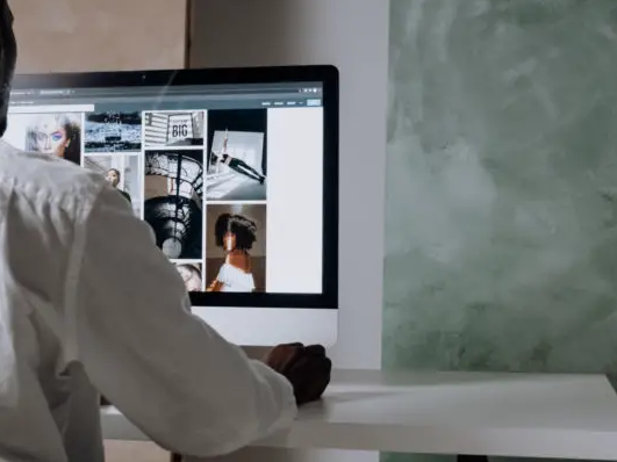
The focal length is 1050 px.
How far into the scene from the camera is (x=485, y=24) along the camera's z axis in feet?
6.69

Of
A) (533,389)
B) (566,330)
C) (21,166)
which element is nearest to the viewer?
(21,166)

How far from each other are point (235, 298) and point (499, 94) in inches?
29.7

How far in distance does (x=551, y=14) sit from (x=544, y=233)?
42cm

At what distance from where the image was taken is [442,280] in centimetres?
205

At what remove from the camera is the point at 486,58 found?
2.04m

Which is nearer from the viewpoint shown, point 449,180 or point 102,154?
point 102,154

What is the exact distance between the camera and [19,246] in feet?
2.76

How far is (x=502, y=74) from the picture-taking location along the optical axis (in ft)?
6.67

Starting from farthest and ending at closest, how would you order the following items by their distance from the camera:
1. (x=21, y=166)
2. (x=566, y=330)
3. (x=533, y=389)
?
(x=566, y=330) > (x=533, y=389) > (x=21, y=166)

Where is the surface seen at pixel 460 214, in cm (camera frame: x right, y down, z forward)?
(29, -3, 204)

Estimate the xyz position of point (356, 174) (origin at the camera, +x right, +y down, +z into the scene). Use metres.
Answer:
(0.09, -0.11, 2.10)

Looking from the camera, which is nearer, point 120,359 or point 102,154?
point 120,359

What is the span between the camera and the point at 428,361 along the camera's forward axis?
206 centimetres

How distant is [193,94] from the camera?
1613 mm

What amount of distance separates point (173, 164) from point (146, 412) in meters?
0.71

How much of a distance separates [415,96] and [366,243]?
0.30 metres

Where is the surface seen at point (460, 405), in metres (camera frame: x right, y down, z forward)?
(0.19, 0.21, 1.30)

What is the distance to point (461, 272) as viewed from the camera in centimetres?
204

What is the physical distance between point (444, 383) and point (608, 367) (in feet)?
1.78

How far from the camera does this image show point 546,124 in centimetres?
202

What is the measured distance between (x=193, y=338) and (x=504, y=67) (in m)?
1.26

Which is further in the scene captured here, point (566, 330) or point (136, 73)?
point (566, 330)
